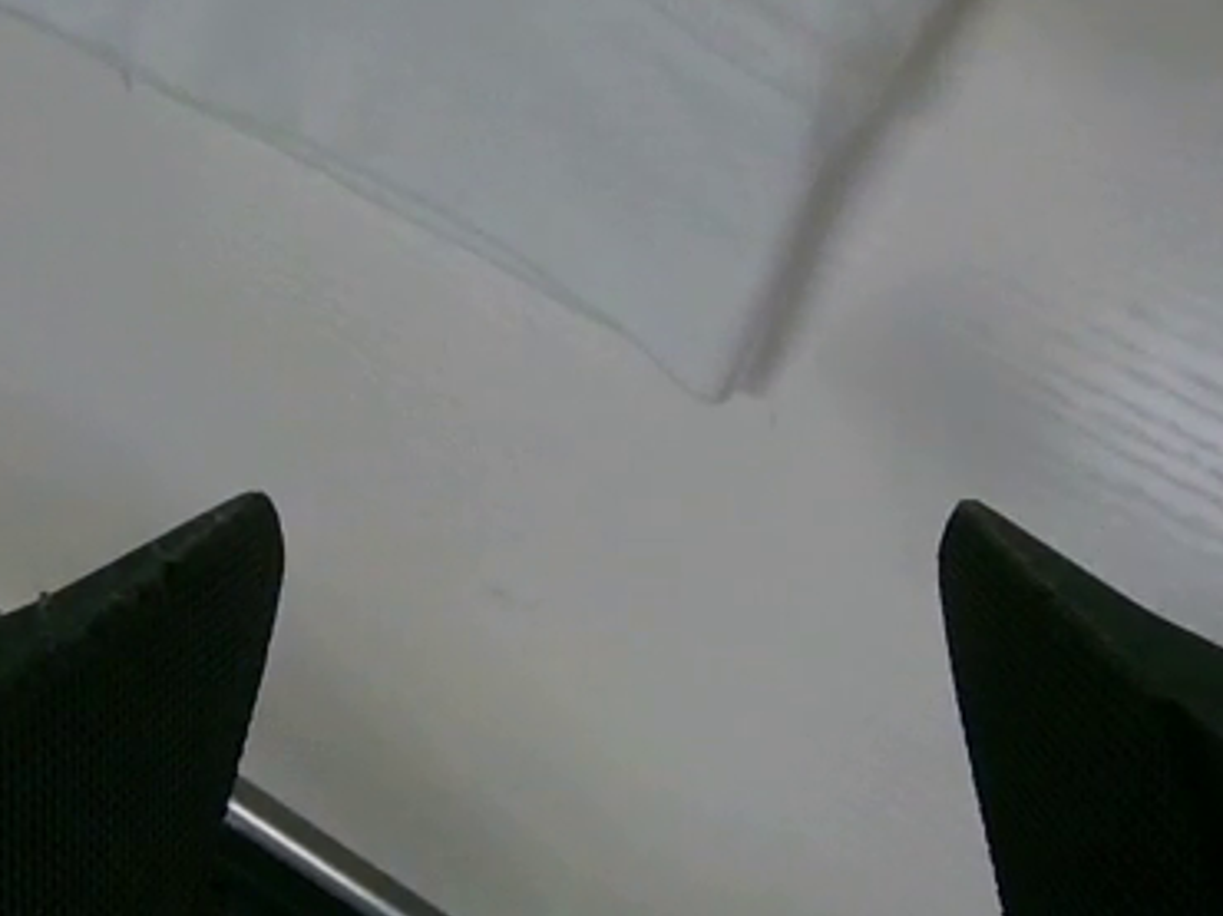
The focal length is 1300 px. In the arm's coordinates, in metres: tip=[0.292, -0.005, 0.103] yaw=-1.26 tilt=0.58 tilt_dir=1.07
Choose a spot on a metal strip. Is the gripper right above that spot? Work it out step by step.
Metal strip: pixel (256, 815)
Spot straight below the gripper: (848, 252)
Offset right in the image ≈ -0.164 m
Offset up in the image ≈ -0.201 m
Image right, in the arm's axes = (cos(yaw), sin(yaw)) = (cos(-1.26), sin(-1.26)) = (0.306, -0.952)
Image up, in the arm's axes = (-sin(yaw), cos(yaw)) = (0.952, 0.306)
Move = offset right × image right + offset up × image up = -0.164 × (0.306, -0.952) + (-0.201) × (0.952, 0.306) = (-0.242, 0.095) m
Target = tip + move = (0.292, -0.005) + (-0.242, 0.095) = (0.050, 0.090) m
Length of the move = √((-0.242)² + 0.095²) = 0.260 m
Lined up (within 0.02 m)? 0.260 ≥ 0.02, so no
